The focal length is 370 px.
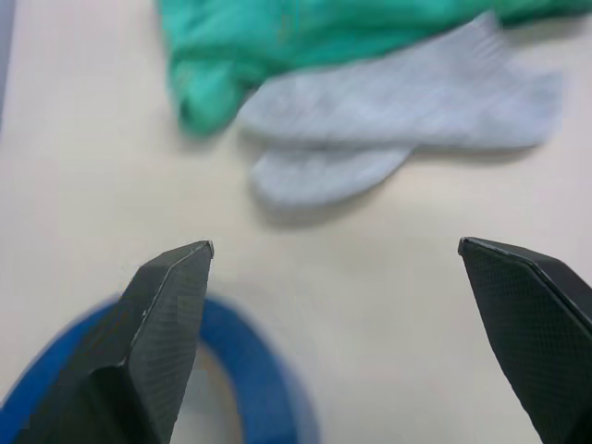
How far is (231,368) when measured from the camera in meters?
0.130

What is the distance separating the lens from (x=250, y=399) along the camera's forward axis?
0.410 ft

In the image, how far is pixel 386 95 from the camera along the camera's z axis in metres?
0.221

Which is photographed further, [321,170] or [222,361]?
[321,170]

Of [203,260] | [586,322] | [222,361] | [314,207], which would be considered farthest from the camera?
[314,207]

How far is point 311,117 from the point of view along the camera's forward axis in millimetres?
222

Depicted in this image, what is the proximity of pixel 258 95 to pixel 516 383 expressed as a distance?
0.684 feet

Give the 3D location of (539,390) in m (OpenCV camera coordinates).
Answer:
(0.046, 0.032, 0.068)

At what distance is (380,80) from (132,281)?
20.2 centimetres

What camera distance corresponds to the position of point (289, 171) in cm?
21.2

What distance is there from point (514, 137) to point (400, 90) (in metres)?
0.070

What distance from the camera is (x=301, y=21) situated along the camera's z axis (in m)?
0.231

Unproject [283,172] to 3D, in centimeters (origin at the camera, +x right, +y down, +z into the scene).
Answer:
(-0.7, -2.9, 21.3)

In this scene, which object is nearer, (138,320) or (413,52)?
(138,320)

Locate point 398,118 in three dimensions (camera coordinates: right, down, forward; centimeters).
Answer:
(5.9, -5.9, 20.8)

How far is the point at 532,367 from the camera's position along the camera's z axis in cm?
7.0

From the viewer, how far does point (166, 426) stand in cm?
6.5

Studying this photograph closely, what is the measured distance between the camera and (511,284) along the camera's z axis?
77 mm

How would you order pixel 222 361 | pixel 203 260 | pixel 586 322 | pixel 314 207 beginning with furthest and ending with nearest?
1. pixel 314 207
2. pixel 222 361
3. pixel 203 260
4. pixel 586 322

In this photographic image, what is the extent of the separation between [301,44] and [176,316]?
20.9 centimetres

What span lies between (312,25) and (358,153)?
0.094 meters

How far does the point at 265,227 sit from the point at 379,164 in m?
0.071

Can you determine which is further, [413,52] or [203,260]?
[413,52]
